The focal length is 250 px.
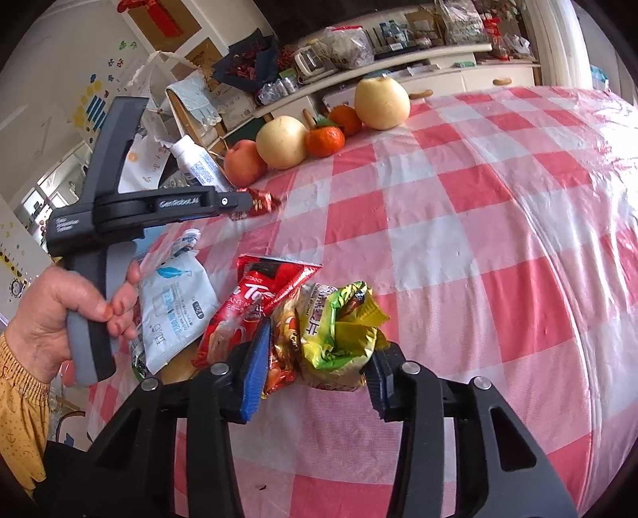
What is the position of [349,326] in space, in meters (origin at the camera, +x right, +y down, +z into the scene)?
(0.014, 0.028, 0.097)

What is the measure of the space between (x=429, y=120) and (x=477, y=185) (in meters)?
0.165

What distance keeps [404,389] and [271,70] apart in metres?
1.581

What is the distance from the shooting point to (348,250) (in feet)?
0.615

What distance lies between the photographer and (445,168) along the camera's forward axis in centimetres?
19.5

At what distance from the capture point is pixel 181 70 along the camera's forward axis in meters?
1.149

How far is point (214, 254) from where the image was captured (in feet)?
0.936

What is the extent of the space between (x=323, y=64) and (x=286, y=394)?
4.843 feet

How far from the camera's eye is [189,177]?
349 mm

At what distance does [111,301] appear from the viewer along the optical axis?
13.0 cm

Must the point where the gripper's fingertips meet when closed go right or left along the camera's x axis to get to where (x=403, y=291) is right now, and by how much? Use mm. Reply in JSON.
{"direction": "right", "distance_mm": 53}

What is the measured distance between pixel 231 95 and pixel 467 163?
1.591m

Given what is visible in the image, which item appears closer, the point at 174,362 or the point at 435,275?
the point at 435,275

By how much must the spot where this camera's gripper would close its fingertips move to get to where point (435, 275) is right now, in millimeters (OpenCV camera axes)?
(74, -27, 9)

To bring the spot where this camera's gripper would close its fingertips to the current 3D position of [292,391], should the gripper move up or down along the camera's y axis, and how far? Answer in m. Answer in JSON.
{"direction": "down", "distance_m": 0.043}

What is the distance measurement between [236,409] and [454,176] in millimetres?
225

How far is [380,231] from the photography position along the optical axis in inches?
7.25

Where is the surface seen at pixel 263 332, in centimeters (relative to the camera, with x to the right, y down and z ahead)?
(-2.3, 3.2, 10.2)

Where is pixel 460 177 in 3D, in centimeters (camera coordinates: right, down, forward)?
(12.7, -7.2, 17.8)

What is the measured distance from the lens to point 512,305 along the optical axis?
3.98 inches

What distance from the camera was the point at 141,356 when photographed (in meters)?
0.183

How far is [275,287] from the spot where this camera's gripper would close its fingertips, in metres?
0.055

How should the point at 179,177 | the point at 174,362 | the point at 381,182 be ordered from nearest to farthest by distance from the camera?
the point at 174,362, the point at 381,182, the point at 179,177

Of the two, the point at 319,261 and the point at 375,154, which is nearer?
the point at 319,261

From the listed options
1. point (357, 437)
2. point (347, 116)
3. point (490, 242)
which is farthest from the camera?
point (347, 116)

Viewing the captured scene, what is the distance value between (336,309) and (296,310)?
0.019 metres

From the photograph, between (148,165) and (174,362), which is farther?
(148,165)
